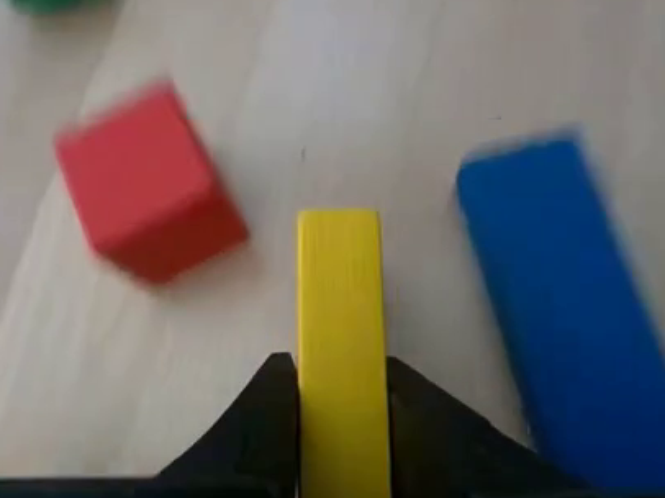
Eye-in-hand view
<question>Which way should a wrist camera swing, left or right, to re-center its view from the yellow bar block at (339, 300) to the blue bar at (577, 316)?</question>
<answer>right</answer>
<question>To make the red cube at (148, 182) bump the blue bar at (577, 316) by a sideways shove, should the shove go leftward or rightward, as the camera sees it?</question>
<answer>rightward</answer>
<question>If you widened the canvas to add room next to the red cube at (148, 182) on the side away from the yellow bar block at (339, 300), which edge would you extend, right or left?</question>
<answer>left</answer>
